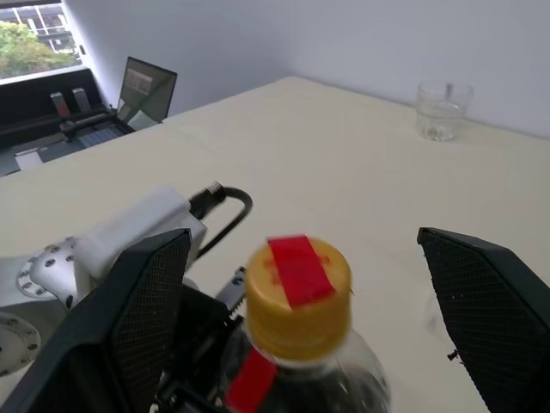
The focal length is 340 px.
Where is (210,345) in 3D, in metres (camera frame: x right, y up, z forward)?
(-0.025, -0.059, 0.144)

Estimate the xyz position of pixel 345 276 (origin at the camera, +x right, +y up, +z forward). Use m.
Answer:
(0.020, -0.018, 0.088)

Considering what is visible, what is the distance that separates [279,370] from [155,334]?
4.1 cm

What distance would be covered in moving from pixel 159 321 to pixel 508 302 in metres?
0.07

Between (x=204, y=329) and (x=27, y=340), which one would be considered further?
(x=27, y=340)

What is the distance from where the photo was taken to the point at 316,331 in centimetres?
8.1

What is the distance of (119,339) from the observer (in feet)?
0.20

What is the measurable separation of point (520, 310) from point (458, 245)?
0.075 feet

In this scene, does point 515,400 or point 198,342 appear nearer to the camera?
point 515,400

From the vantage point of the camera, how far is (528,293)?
6.4 centimetres

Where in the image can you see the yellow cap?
[298,284]

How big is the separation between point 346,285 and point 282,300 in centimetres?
1.8

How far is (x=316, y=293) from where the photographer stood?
0.08 m

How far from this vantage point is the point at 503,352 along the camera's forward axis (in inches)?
2.67

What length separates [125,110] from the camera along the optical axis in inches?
38.69

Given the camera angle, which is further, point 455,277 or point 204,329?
point 204,329

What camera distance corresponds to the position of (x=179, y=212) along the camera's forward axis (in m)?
0.13

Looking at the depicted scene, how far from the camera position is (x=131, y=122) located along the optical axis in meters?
0.97
